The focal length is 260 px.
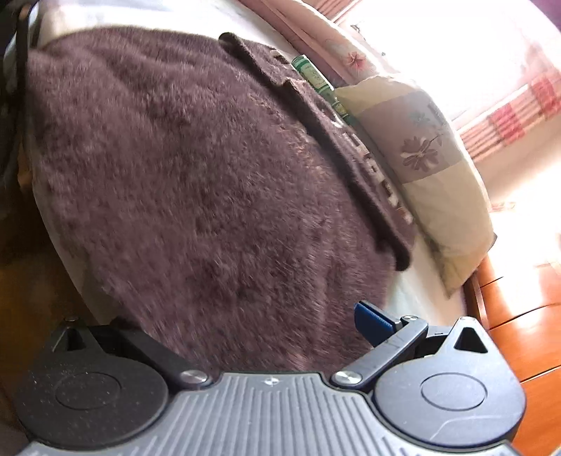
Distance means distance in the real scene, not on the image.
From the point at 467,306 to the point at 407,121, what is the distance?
0.70 m

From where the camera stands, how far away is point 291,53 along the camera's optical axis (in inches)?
28.23

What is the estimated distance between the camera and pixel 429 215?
603 mm

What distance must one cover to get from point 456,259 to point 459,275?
50 millimetres

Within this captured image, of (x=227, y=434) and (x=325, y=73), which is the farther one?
(x=325, y=73)

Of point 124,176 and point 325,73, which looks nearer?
point 124,176

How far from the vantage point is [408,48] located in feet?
6.14

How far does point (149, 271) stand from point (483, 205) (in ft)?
2.72

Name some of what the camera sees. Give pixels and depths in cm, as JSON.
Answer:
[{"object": "pink flowered bolster", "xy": [336, 46], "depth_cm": 74.2}]

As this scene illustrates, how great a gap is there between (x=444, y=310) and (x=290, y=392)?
0.60 metres

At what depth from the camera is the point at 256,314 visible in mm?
153

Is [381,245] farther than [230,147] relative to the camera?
Yes

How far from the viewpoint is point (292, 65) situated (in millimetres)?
598

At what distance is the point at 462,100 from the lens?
1814 millimetres

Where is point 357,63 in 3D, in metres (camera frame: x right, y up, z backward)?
(0.310, 0.632, -0.735)

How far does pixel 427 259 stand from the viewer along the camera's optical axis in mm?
560

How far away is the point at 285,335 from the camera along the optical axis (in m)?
0.16

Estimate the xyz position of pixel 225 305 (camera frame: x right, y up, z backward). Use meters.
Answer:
(-0.025, -0.037, -0.143)
